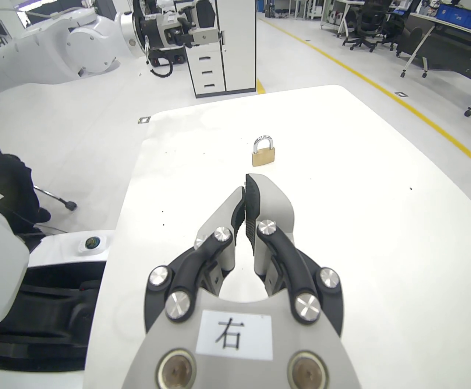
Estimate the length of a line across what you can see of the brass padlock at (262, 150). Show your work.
Physical size: about 4.0 cm
Opposite edges: (253, 150), (274, 150)
Size in the image = 274 - 253 = 21 px
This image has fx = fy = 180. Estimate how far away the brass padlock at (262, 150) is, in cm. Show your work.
Depth = focal length * physical size / size in the image = 180 * 4.0 / 21 = 34.3 cm
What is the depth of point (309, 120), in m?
0.419
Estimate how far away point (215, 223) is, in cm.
9.7
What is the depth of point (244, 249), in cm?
23.9
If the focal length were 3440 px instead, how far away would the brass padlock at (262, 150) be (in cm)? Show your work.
Depth = focal length * physical size / size in the image = 3440 * 4.0 / 21 = 655.2 cm
